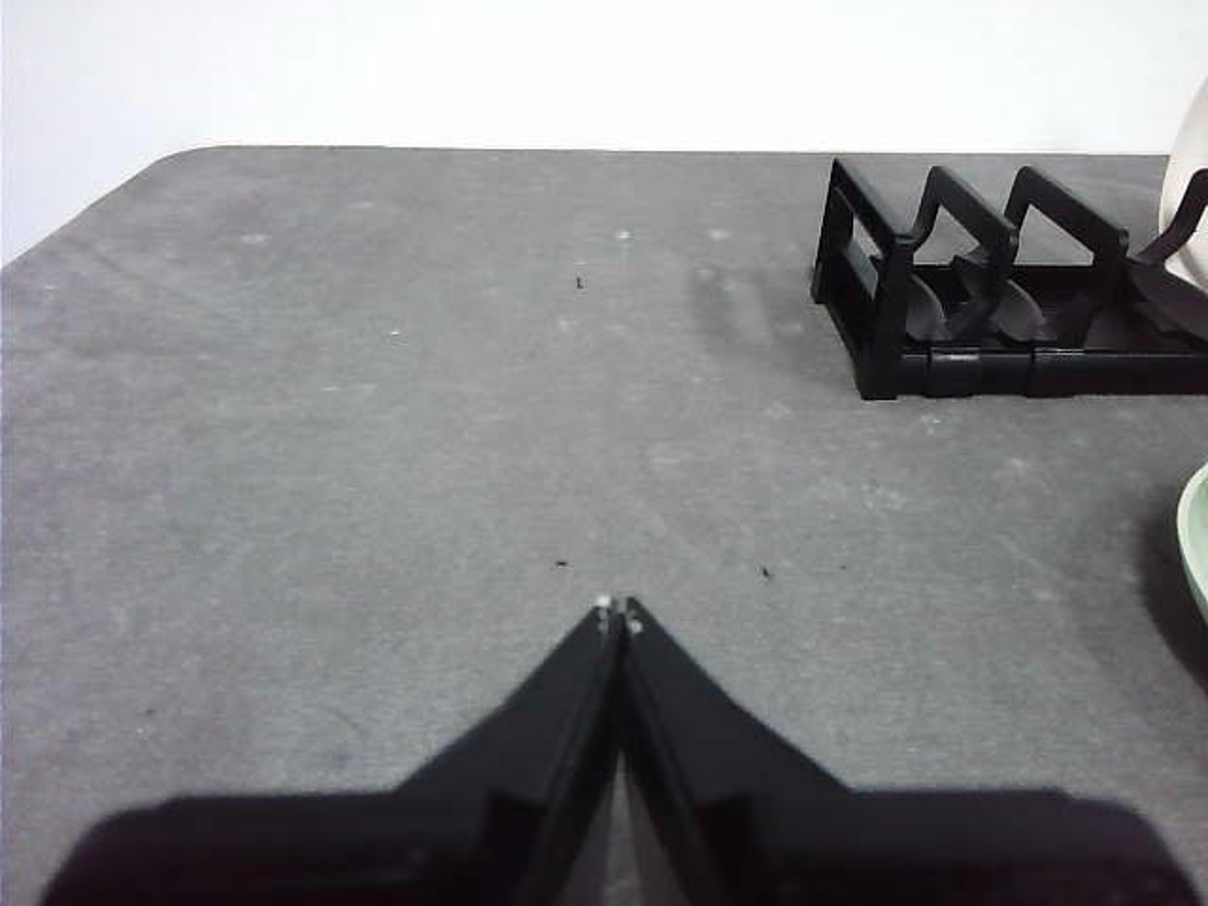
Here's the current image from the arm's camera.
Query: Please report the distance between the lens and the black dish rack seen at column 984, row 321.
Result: It's about 39.5 centimetres away.
